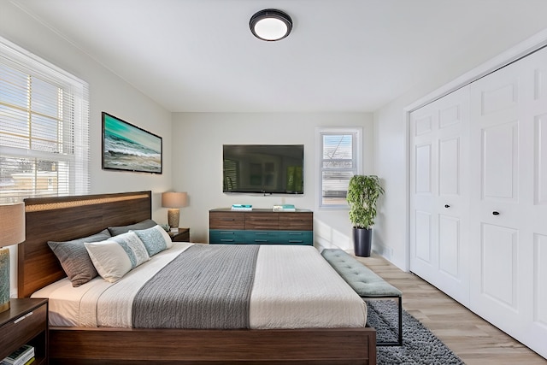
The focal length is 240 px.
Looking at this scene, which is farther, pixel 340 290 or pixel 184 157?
pixel 184 157

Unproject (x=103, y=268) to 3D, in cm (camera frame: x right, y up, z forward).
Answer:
(-129, -65, 185)

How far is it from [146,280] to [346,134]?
12.8 feet

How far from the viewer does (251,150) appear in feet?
14.4

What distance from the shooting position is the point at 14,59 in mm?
1713

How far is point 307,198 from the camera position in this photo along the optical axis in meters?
4.45

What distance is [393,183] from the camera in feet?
12.4

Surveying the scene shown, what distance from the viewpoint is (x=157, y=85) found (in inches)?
127

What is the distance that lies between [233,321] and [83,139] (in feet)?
7.14

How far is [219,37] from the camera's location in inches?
83.0

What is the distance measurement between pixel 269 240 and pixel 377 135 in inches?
104

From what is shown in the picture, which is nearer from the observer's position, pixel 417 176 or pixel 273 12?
pixel 273 12

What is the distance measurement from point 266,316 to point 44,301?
53.3 inches

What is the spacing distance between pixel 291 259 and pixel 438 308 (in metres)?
1.56

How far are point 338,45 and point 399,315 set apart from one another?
7.70ft

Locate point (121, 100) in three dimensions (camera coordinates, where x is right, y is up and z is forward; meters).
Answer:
(-1.83, 0.99, 2.96)

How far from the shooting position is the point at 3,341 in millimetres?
1229

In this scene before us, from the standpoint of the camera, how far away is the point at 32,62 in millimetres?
1833

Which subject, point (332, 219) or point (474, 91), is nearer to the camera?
point (474, 91)

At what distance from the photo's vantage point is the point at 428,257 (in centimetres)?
304

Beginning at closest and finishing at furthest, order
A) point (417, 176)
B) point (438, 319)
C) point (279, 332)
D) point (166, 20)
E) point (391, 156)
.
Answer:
1. point (279, 332)
2. point (166, 20)
3. point (438, 319)
4. point (417, 176)
5. point (391, 156)

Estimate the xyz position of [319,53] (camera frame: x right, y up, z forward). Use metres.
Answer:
(0.44, 1.25, 2.37)

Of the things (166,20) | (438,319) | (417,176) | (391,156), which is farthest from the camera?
(391,156)
